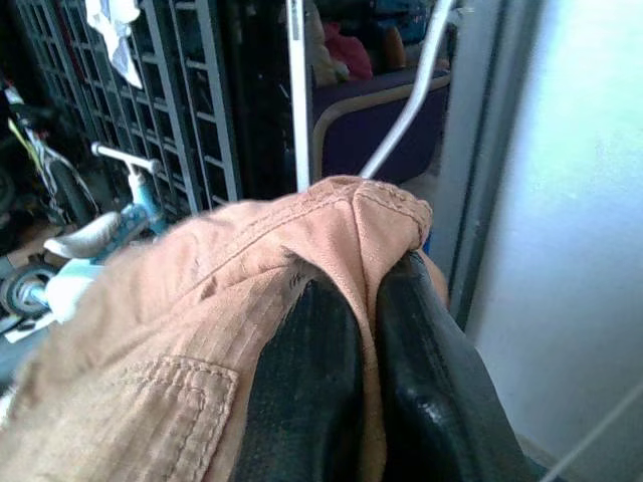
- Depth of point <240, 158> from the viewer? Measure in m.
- I'd estimate 1.147m.
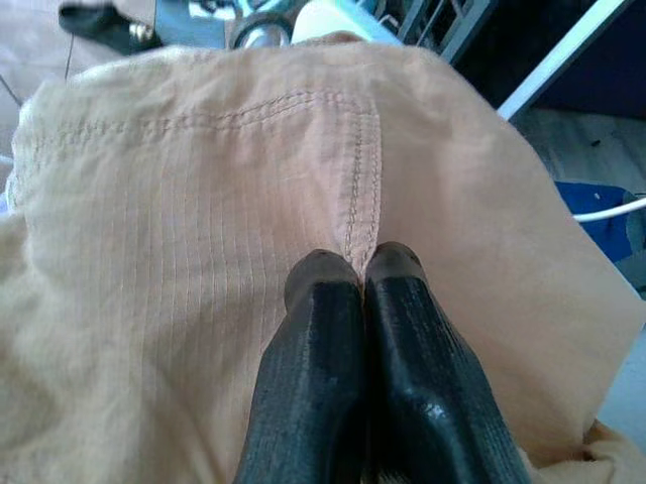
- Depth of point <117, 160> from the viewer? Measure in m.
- I'd estimate 0.109m.
